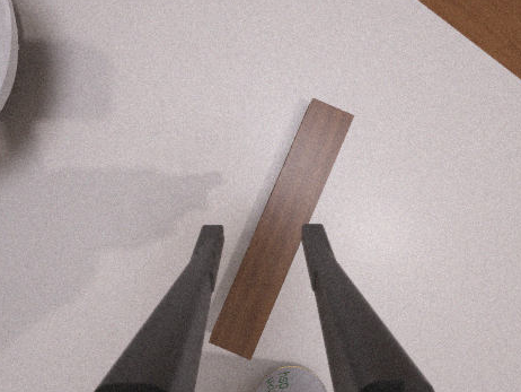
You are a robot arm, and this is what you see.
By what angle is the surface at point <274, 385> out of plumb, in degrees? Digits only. 0
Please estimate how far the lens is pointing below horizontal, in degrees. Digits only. 87
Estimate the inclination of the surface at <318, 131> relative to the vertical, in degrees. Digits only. 90
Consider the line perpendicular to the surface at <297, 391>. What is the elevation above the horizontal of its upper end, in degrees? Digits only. 0
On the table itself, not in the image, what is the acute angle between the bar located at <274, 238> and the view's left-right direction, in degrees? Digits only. 67
